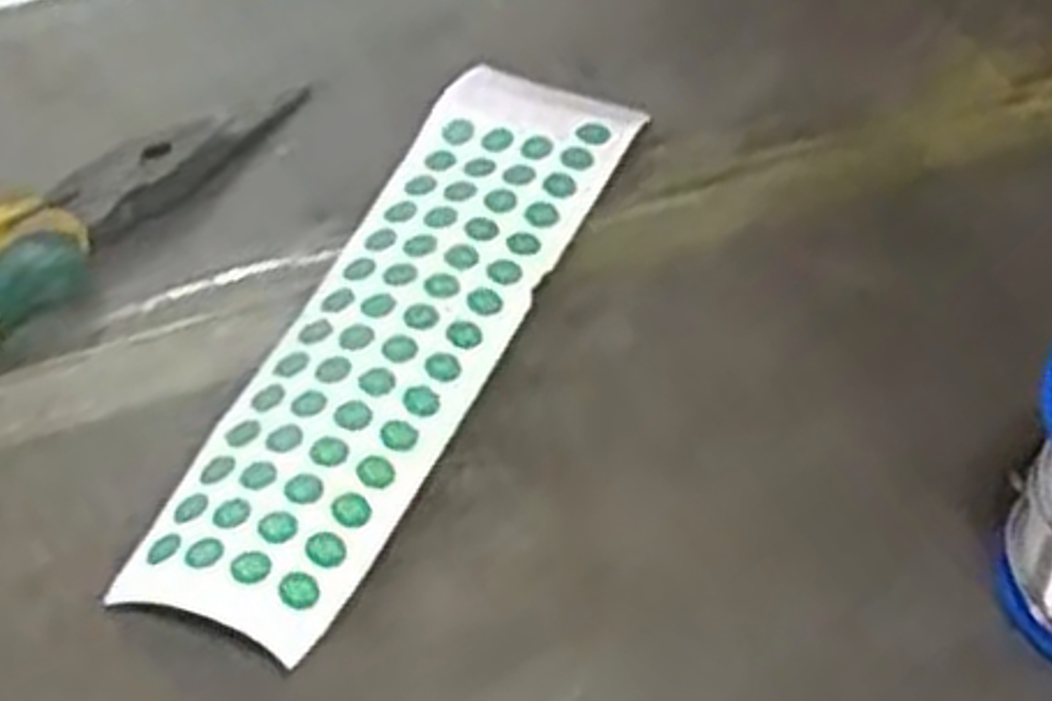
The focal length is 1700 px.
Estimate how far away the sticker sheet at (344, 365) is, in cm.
46.7
